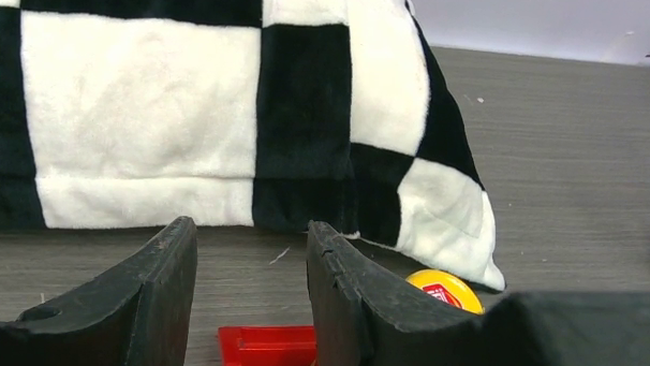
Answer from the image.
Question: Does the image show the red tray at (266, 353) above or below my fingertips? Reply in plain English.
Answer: The red tray at (266, 353) appears below the fingertips in the image.

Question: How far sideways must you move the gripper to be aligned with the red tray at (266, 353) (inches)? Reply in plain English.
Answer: Close to 0.3 inches to the right.

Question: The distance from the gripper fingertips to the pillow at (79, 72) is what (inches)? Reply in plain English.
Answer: About 7.3 inches straight-line.

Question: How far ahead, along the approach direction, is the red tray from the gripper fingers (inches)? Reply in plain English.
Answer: About 0.9 inches along the axis.

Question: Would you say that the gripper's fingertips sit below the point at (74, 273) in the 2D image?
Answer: No.

